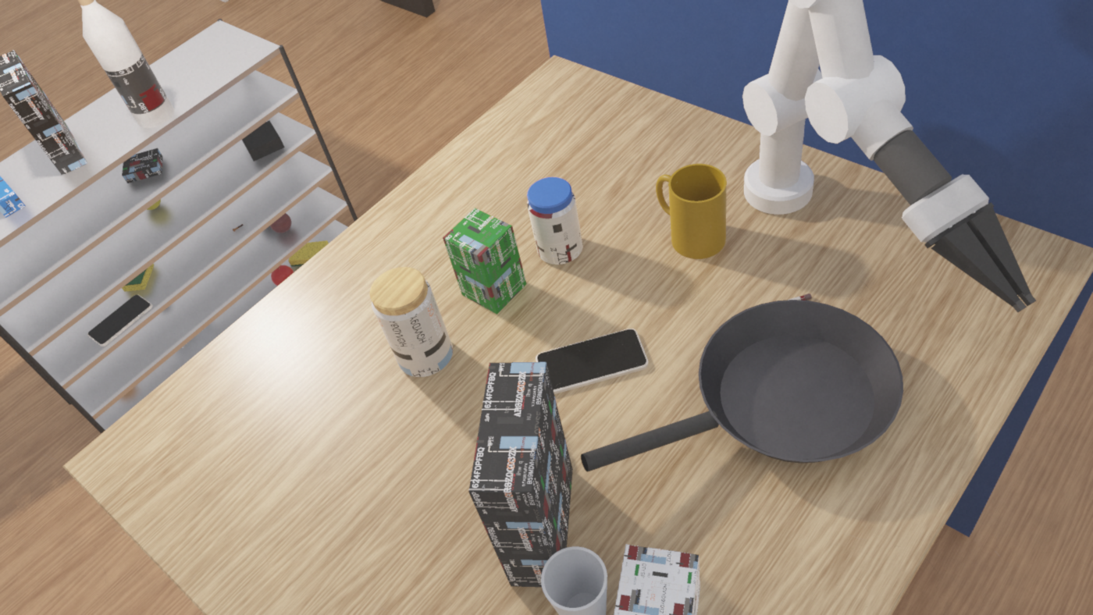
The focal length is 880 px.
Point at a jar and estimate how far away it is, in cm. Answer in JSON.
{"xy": [411, 321], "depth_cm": 111.2}
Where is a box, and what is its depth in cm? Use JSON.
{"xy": [485, 260], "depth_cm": 118.0}
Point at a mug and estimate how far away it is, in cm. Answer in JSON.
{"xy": [696, 218], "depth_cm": 120.9}
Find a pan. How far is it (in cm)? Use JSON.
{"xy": [786, 386], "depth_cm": 110.6}
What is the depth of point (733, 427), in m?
1.080
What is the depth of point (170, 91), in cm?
210.0
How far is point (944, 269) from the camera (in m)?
1.193
